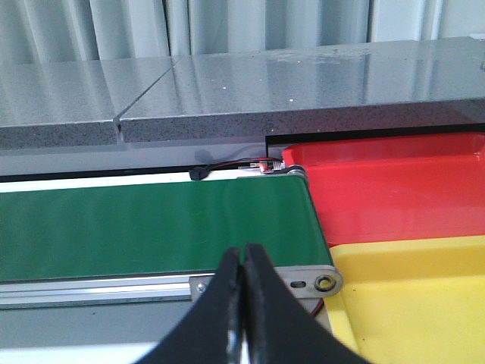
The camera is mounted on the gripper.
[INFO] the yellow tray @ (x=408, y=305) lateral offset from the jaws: 0.140 m to the right
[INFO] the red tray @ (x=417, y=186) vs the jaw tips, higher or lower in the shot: higher
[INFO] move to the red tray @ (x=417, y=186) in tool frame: 0.236 m to the right, then 0.121 m down, then 0.362 m forward
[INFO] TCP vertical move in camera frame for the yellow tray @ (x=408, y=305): down
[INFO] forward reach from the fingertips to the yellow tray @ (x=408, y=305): 0.157 m
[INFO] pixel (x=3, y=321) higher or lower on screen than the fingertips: lower
